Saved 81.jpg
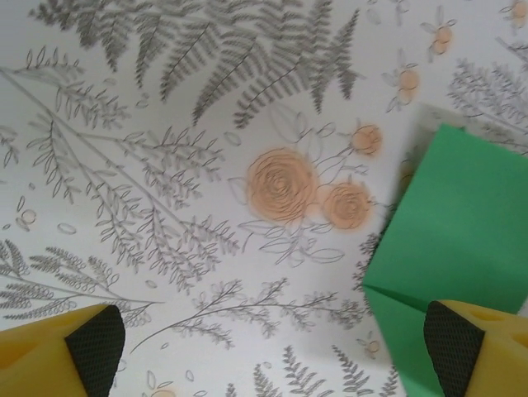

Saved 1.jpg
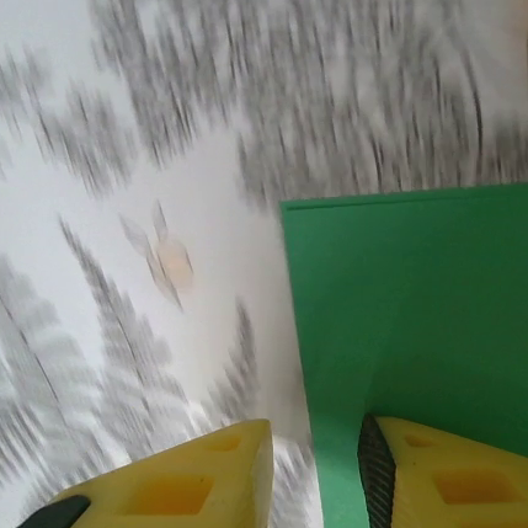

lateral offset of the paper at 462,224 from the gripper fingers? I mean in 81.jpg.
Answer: right: 0.117 m
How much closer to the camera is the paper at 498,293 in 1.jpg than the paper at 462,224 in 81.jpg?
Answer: 0.118 m
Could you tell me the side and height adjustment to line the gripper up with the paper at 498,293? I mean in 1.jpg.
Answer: right: 0.028 m, then up: 0.034 m
